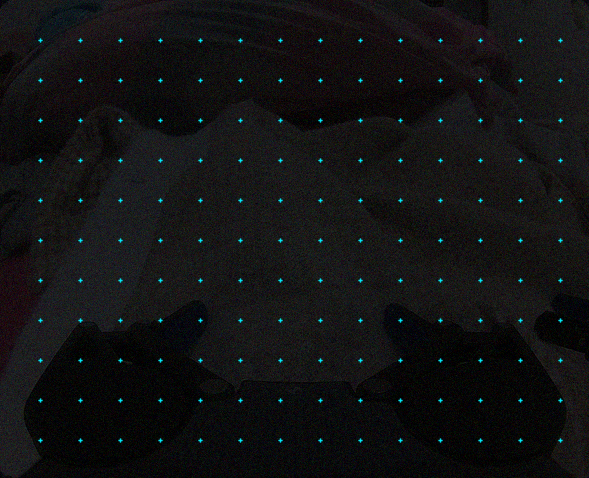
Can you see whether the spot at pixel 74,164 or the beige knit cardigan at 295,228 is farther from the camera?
spot at pixel 74,164

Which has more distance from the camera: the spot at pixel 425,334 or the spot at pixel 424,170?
spot at pixel 424,170

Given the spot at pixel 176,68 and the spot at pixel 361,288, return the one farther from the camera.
spot at pixel 176,68

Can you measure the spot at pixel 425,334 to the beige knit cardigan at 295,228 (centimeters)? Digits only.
8.3

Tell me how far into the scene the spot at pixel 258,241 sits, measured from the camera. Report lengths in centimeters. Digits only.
13.8

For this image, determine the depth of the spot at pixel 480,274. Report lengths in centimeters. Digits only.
15.2

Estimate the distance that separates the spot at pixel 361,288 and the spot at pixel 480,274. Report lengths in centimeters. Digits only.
9.3

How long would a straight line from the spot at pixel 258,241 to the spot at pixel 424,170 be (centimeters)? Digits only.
20.0

